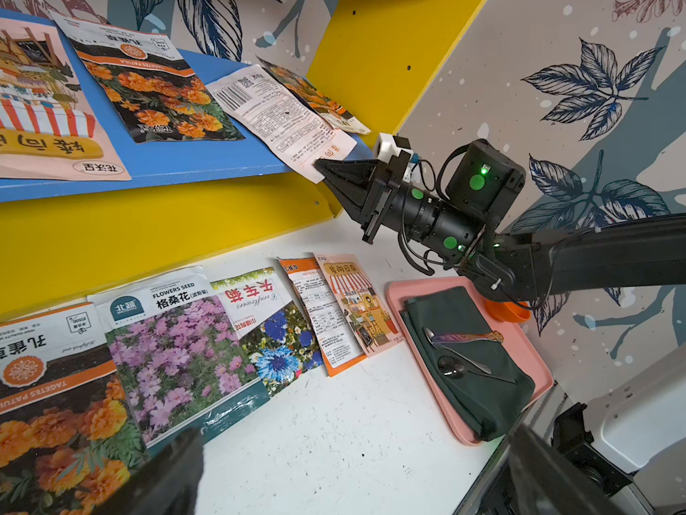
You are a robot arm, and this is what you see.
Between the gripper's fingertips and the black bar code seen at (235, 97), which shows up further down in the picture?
The gripper's fingertips
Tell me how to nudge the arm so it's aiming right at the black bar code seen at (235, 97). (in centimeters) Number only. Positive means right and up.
[-15.0, 7.4]
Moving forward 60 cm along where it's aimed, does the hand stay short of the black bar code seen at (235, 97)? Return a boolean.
False
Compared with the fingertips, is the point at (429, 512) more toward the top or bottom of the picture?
Bottom
